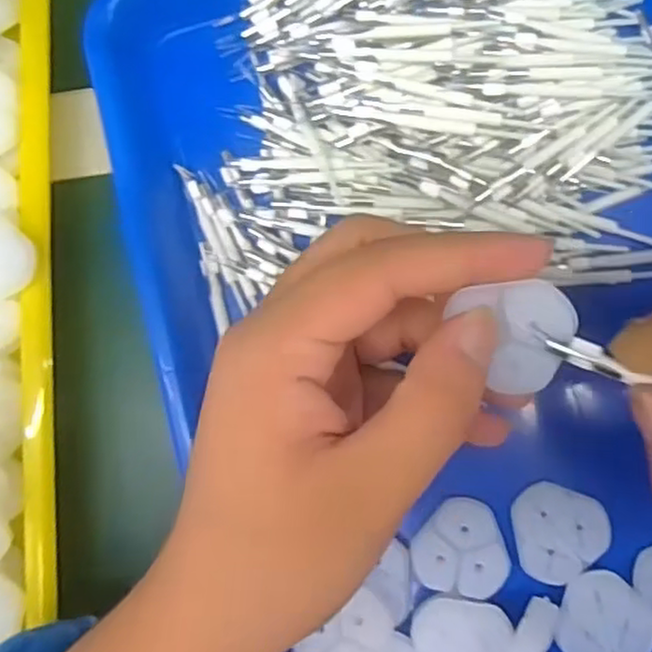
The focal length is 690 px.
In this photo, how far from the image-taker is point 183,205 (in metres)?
0.298

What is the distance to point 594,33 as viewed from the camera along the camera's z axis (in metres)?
0.257

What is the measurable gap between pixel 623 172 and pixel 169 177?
0.619ft

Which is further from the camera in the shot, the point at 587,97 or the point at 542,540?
the point at 542,540

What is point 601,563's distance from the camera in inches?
10.55

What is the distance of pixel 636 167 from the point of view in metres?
0.264

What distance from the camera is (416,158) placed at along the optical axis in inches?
10.59

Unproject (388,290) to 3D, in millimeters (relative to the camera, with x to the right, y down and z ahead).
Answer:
(18, -10, 189)

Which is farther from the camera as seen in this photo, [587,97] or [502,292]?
[587,97]

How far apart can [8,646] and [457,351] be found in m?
0.183

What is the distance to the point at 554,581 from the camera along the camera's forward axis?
0.269m

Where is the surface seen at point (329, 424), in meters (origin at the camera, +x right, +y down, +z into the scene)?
(0.002, 0.026, 0.191)

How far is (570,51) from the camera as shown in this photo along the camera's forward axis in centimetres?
24.9

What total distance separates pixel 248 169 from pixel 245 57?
5.1 cm

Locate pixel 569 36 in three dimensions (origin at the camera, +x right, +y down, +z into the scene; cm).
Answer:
(9.6, -11.4, 25.3)

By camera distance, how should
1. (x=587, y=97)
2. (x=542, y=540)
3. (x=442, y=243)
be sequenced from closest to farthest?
1. (x=442, y=243)
2. (x=587, y=97)
3. (x=542, y=540)

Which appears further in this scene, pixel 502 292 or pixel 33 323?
pixel 33 323

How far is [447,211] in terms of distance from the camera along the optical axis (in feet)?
0.896

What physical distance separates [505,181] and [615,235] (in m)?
0.053

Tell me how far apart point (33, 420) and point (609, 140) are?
0.253m

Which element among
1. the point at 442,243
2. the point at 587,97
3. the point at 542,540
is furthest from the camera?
the point at 542,540

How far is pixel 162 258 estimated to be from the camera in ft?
0.925

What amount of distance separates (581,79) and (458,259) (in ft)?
0.389
